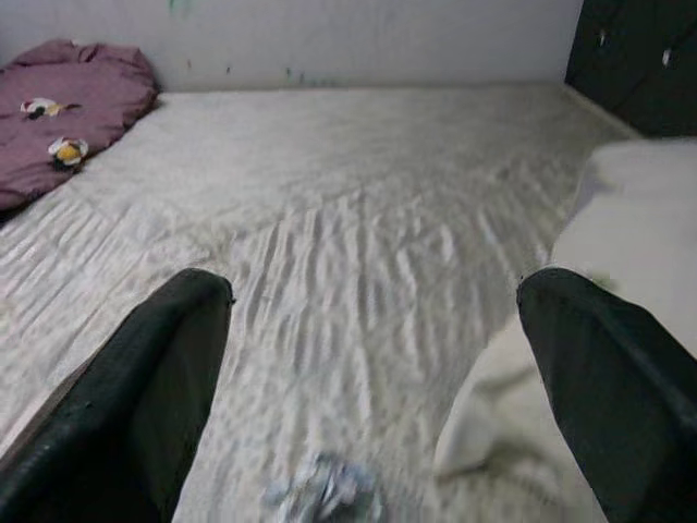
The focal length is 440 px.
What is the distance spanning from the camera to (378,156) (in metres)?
0.931

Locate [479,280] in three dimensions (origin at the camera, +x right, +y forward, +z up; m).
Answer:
(0.180, 0.604, -0.029)

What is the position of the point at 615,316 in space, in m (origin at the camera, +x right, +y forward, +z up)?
(0.045, 0.074, -0.009)

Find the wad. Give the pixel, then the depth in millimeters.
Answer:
(323, 490), 340 millimeters

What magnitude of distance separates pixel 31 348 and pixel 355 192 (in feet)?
1.750

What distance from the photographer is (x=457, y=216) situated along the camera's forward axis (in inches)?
28.98

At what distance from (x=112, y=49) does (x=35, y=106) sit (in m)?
0.288

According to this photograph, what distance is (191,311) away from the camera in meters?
0.078

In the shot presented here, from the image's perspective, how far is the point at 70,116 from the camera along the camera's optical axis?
1.087 meters

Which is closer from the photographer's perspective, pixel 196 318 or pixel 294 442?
pixel 196 318

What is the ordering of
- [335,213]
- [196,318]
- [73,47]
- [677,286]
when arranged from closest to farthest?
1. [196,318]
2. [677,286]
3. [335,213]
4. [73,47]

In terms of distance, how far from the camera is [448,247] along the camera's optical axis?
26.22 inches

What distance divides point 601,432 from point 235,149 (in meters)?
0.986

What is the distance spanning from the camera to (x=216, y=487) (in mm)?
385

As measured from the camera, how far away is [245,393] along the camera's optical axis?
463 millimetres

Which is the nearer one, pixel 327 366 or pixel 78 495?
pixel 78 495

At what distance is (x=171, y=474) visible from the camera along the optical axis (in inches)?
2.86

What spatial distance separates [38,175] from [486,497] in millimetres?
943
